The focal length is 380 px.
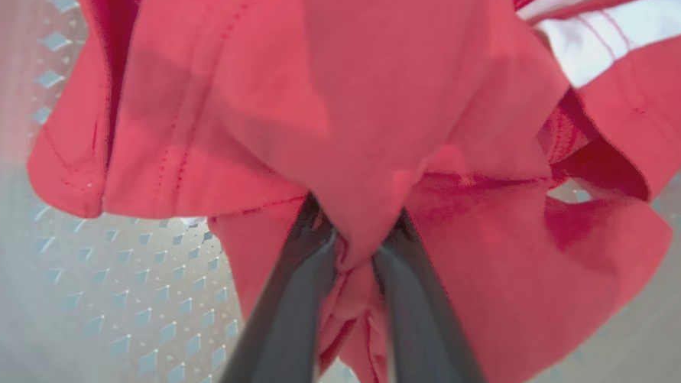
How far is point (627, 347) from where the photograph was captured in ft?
0.483

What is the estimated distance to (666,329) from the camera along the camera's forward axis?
0.451 ft

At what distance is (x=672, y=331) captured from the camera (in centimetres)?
13.5

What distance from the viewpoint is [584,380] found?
0.510 feet

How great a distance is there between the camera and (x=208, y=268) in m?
0.188

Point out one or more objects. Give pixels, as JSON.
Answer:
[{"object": "red clothing", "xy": [342, 76]}]

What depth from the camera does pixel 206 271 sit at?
18.6 centimetres
